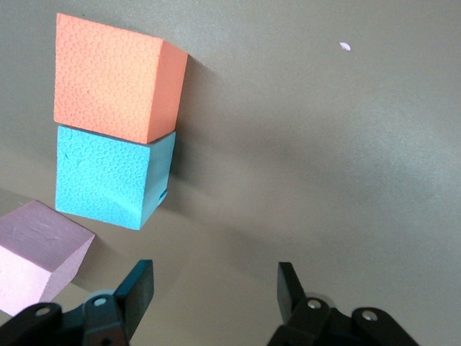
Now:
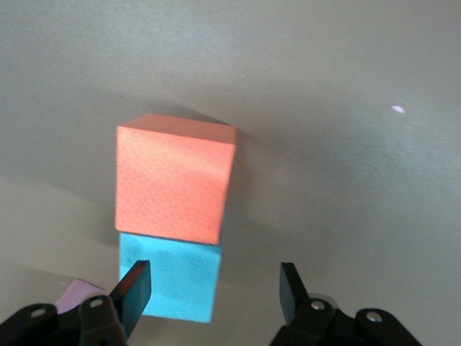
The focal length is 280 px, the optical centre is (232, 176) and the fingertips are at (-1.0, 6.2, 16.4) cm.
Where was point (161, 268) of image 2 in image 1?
[94, 165]
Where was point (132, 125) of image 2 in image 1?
[71, 15]
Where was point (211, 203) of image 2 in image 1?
[140, 99]
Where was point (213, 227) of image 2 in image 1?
[142, 124]
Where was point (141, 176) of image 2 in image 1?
[77, 66]
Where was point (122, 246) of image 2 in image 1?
[59, 140]
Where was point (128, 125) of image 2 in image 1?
[67, 14]
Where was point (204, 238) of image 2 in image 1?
[134, 136]
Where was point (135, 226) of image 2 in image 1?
[71, 119]
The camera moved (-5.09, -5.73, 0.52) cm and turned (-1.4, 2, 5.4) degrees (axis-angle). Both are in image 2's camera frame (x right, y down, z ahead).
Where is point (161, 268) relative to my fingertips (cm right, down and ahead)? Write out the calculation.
In image 1: (94, 165)
Lens distortion: small
Without the rotation = (94, 165) rotated by (1.4, -2, -5.4) degrees = (81, 172)
Shift in y = 172 − 268 = -96 px
Pixels from centre = 172 − 176 = -4 px
Depth = (focal length × move down − pixels from centre × move ahead) ÷ shift = (280 × (-5.73) − (-4) × 0.52) ÷ (-96) = (-1604.4 − (-2.08)) ÷ (-96) = -1602.32 ÷ (-96) = 16.7 cm
Right of the camera = (x − centre x) × depth ÷ focal length = (161 − 232) × 16.7 ÷ 280 = -4.2 cm
Down from the camera = (y − centre y) × depth ÷ focal length = (268 − 176) × 16.7 ÷ 280 = 5.5 cm
Offset = (right, down, depth) − fingertips = (-4.2, 5.5, 16.7) − (-1.0, 6.2, 16.4) = (-3.2, -0.7, 0.3) cm
Between the fingers? maybe
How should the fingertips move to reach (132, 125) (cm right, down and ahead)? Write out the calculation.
In image 1: (71, 15)
Lens distortion: small
Without the rotation = (71, 15) rotated by (1.4, -2, -5.4) degrees = (40, 19)
Shift in y = 19 − 125 = -106 px
Pixels from centre = 19 − 176 = -157 px
Depth = (focal length × move down − pixels from centre × move ahead) ÷ shift = (280 × (-5.73) − (-157) × 0.52) ÷ (-106) = (-1604.4 − (-81.64)) ÷ (-106) = -1522.76 ÷ (-106) = 14.4 cm
Right of the camera = (x − centre x) × depth ÷ focal length = (132 − 232) × 14.4 ÷ 280 = -5.1 cm
Down from the camera = (y − centre y) × depth ÷ focal length = (125 − 176) × 14.4 ÷ 280 = -2.6 cm
Offset = (right, down, depth) − fingertips = (-5.1, -2.6, 14.4) − (-1.0, 6.2, 16.4) = (-4.1, -8.8, -2.0) cm
Between the fingers? no
